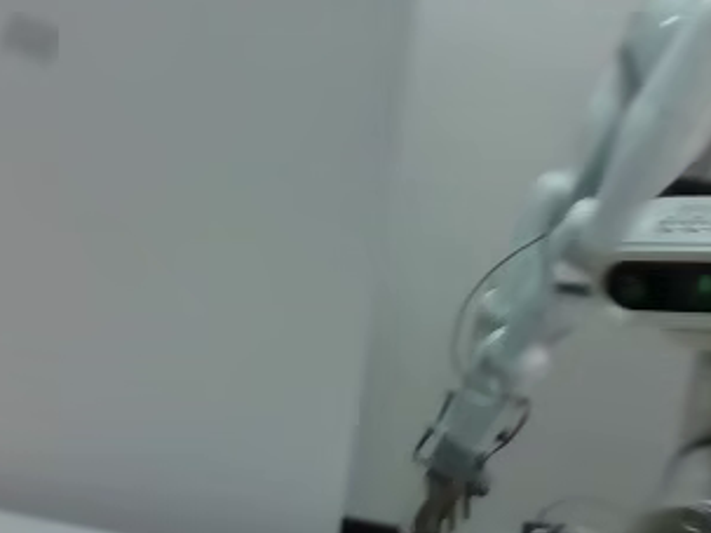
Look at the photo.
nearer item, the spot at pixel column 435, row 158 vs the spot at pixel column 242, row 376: spot at pixel column 242, row 376
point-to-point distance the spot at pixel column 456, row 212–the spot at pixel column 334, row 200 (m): 1.88
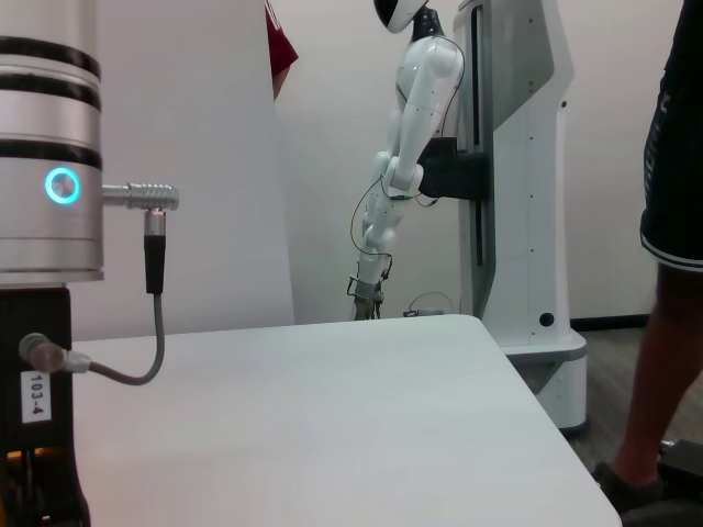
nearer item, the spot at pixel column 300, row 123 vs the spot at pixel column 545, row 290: spot at pixel column 545, row 290
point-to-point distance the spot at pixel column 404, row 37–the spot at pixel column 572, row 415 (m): 1.47
